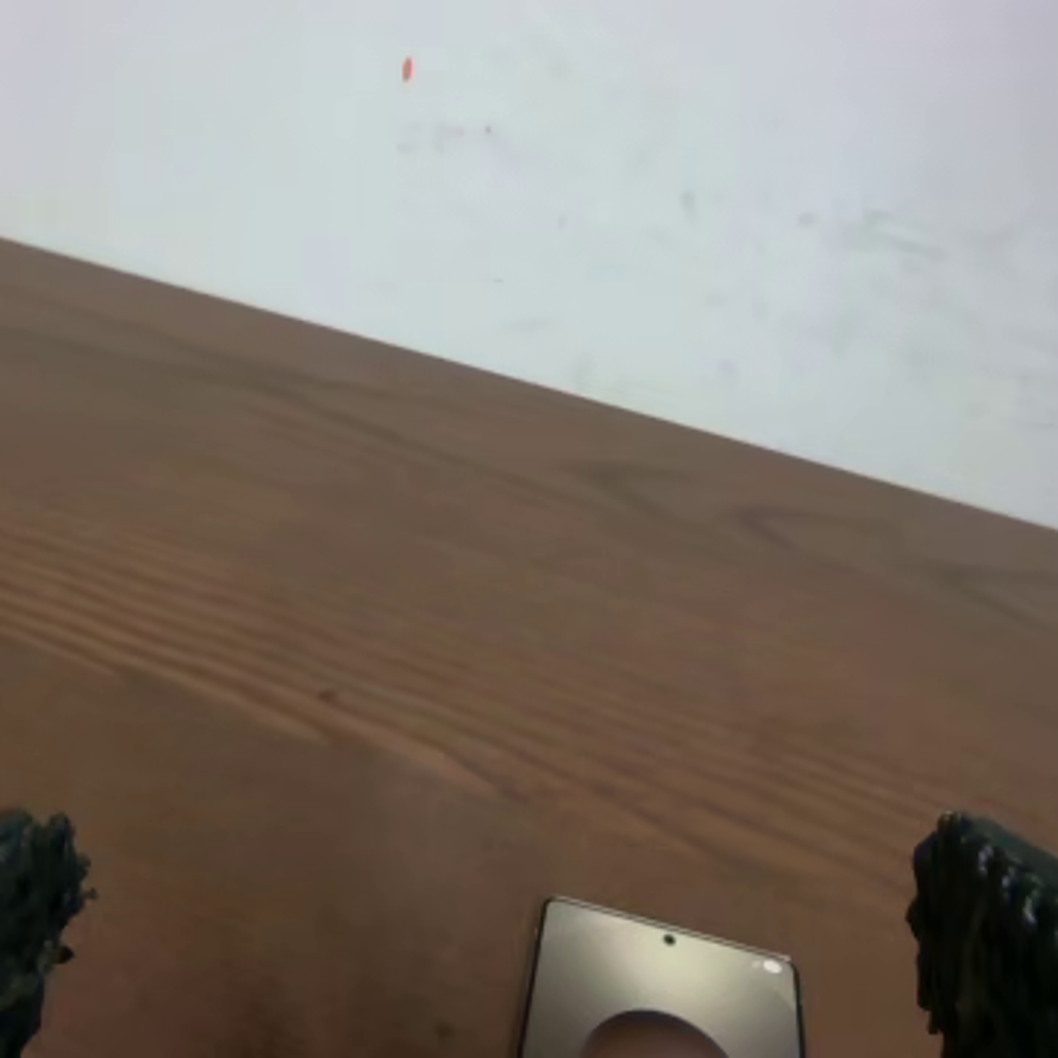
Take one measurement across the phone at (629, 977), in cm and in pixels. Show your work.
Real size ≈ 7.8 cm
Edges: (530, 977), (797, 977)
Size in the image = 797 - 530 = 267 px
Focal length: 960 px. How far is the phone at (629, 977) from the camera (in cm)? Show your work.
Depth = focal length * real size / size in the image = 960 * 7.8 / 267 = 28.0 cm
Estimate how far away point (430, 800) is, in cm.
31.6
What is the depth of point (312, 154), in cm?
58.2
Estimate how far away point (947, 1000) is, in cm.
9.1
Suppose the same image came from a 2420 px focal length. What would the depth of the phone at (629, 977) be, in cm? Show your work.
Depth = focal length * real size / size in the image = 2420 * 7.8 / 267 = 70.7 cm
